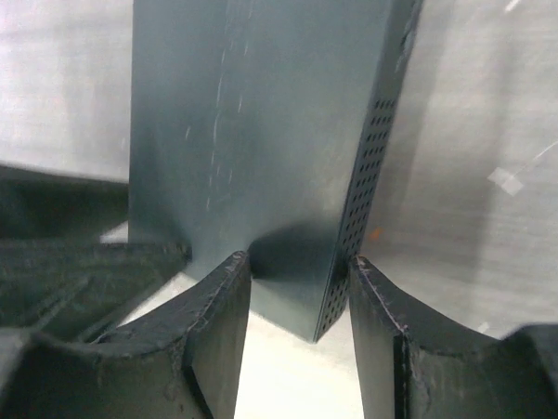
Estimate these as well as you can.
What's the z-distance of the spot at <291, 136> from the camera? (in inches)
5.1 inches
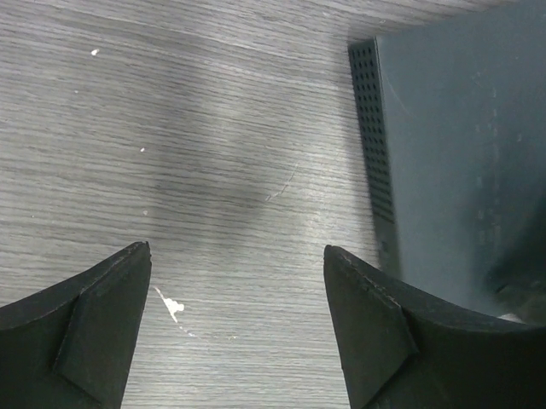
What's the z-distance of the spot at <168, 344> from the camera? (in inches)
7.7 inches
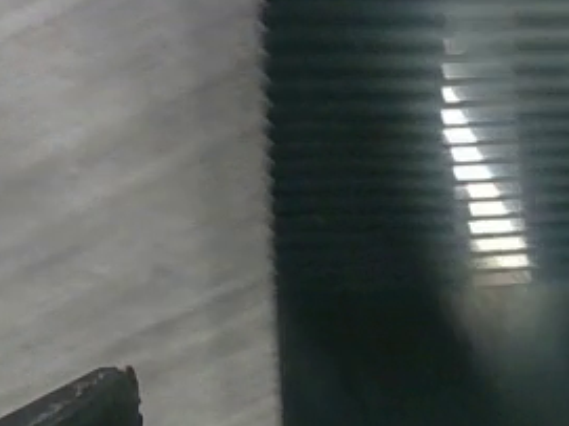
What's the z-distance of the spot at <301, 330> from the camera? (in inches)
5.9 inches
